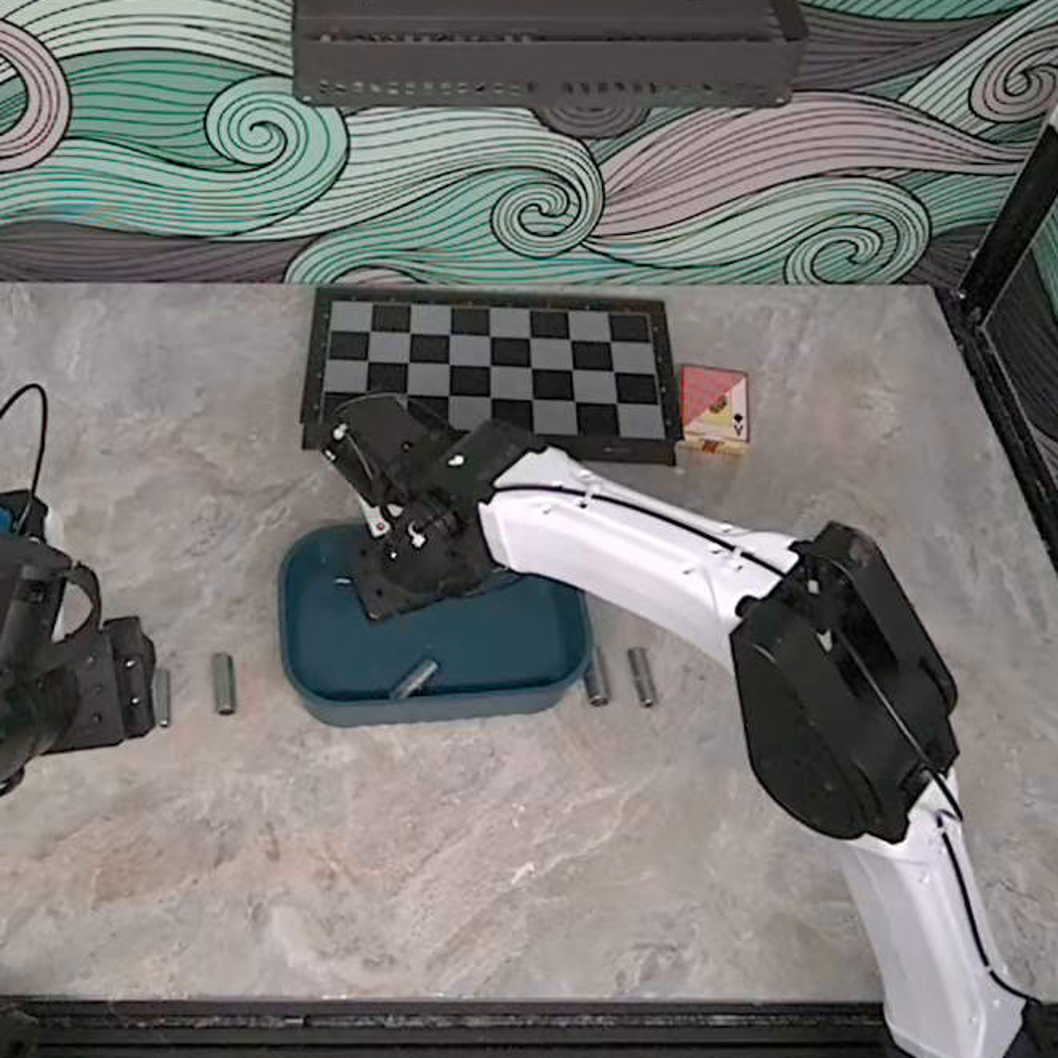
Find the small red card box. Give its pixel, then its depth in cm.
(714, 402), 111.9 cm
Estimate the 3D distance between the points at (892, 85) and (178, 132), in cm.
67.3
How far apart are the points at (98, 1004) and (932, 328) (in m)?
1.01
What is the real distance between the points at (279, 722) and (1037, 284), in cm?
86.9
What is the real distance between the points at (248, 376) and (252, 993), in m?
0.57
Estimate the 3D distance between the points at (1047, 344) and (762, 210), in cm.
30.9
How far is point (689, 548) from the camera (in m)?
0.59
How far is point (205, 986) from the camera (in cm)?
80.4
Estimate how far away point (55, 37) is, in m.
1.05
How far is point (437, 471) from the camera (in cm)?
70.2
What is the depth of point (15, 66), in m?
1.07
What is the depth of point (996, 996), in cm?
62.8
